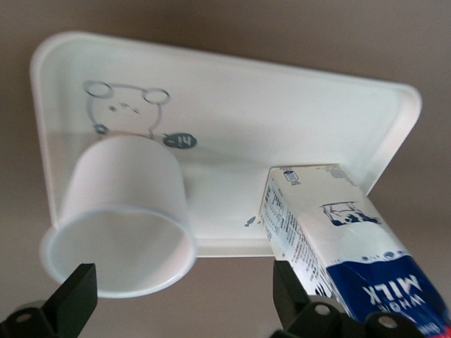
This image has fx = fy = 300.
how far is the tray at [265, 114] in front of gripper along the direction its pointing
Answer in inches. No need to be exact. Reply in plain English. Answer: Along the gripper's pointing direction, the tray at [265, 114] lies ahead of the fingertips by 4 inches.
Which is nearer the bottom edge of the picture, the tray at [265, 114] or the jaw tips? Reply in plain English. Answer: The jaw tips are nearer the bottom of the picture than the tray at [265, 114].
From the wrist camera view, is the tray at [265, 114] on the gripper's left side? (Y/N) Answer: N
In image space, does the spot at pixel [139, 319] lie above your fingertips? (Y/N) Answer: N.
